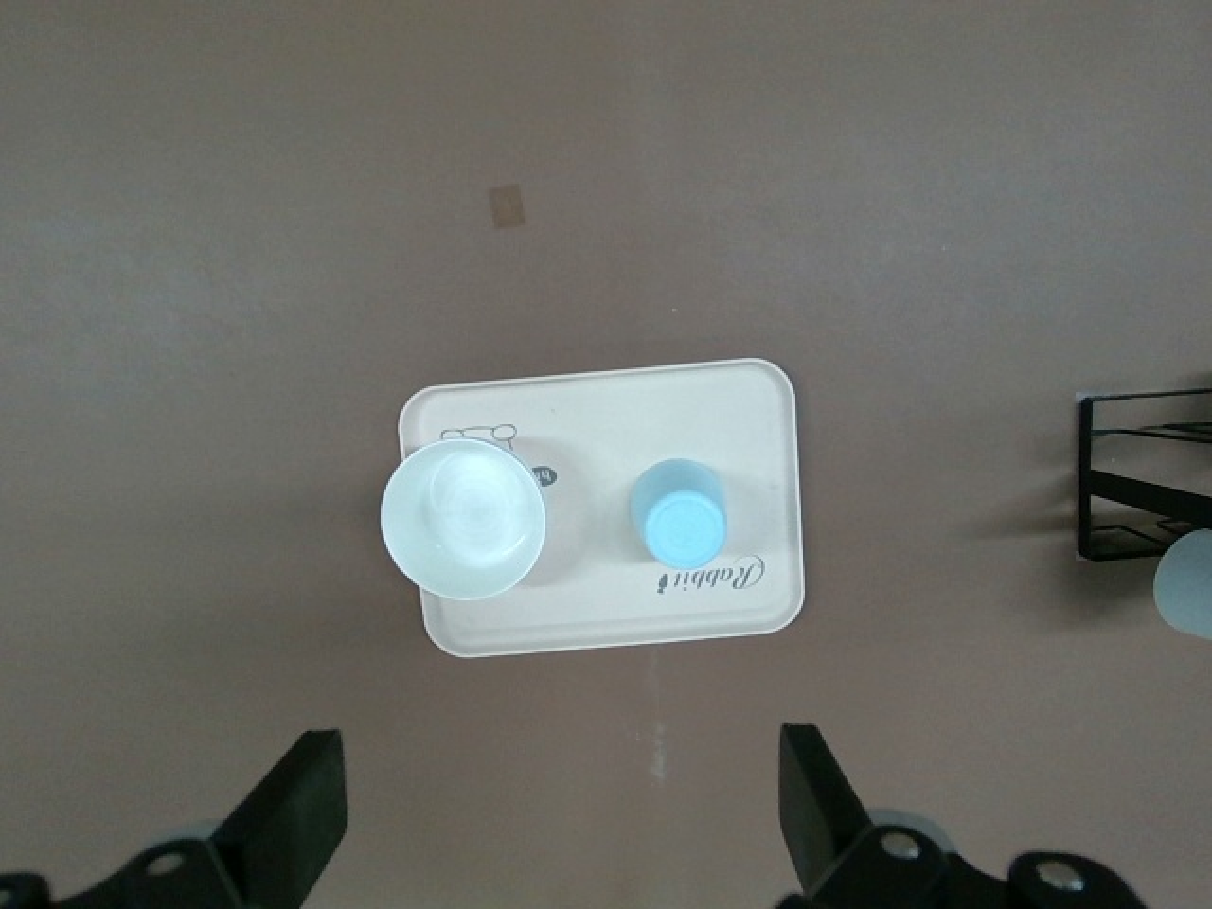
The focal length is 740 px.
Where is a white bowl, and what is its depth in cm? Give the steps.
Pixel: (464, 516)
Opposite edges: (381, 519), (544, 519)
Size in the image = 544 - 381 = 163 px
Actual size ≈ 11.7 cm
Depth = focal length × actual size / size in the image = 740 × 11.7 / 163 = 53.1 cm
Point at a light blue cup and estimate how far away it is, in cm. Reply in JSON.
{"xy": [678, 516], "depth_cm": 49.1}
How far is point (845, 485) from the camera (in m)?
0.578
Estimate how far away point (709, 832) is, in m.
0.622
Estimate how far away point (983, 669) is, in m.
0.599
